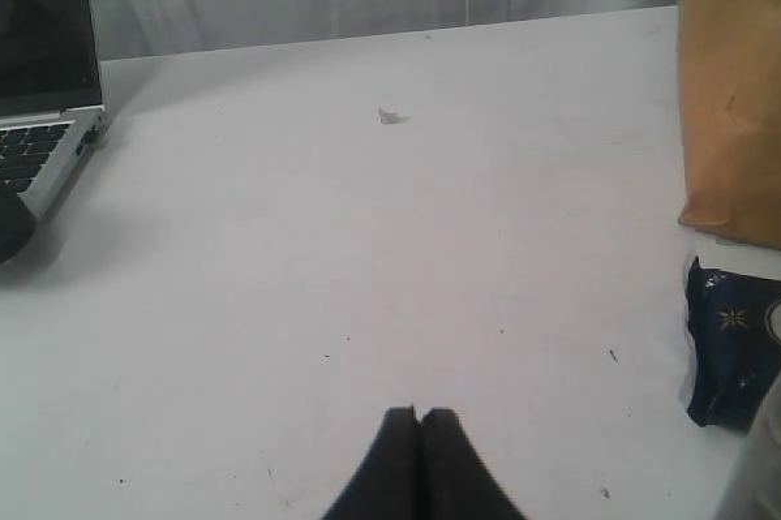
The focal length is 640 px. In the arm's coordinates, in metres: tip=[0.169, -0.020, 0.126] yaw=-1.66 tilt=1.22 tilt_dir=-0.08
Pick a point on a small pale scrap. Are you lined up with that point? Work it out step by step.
Small pale scrap: pixel (390, 116)
Going straight down, the gripper lands: below the image
Error right in the image ≈ -0.024 m
Error up in the image ≈ 0.423 m
Image right, in the arm's axes = (cos(yaw), sin(yaw)) = (cos(-1.66), sin(-1.66)) = (-0.089, -0.996)
Image up, in the arm's axes = (-sin(yaw), cos(yaw)) = (0.996, -0.089)
Move = error right × image right + error up × image up = -0.024 × (-0.089, -0.996) + 0.423 × (0.996, -0.089) = (0.423, -0.014) m
Goal = tip + move = (0.169, -0.020) + (0.423, -0.014) = (0.592, -0.034) m
Distance to move = √(0.423² + (-0.014)²) = 0.423 m
Lined up (within 0.02 m)? 0.423 ≥ 0.02, so no
